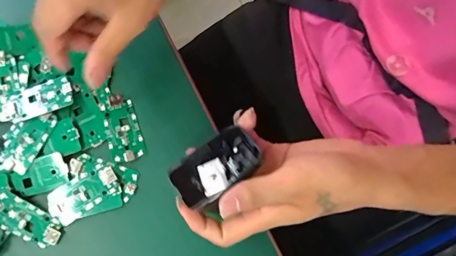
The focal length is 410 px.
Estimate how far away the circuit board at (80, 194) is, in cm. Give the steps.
Edges: (48, 210), (120, 185)
True size: about 6.8 cm
Size in pixels = sqrt((120 - 48)^2 + (210 - 185)^2) = 76 px
Distance = focal length * true size / size in pixels = 410 * 6.8 / 76 = 36.7 cm
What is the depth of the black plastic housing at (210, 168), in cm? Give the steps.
Edges: (179, 195), (253, 138)
True size: about 7.3 cm
Size in pixels = sqrt((253 - 179)^2 + (195 - 138)^2) = 93 px
Distance = focal length * true size / size in pixels = 410 * 7.3 / 93 = 32.2 cm
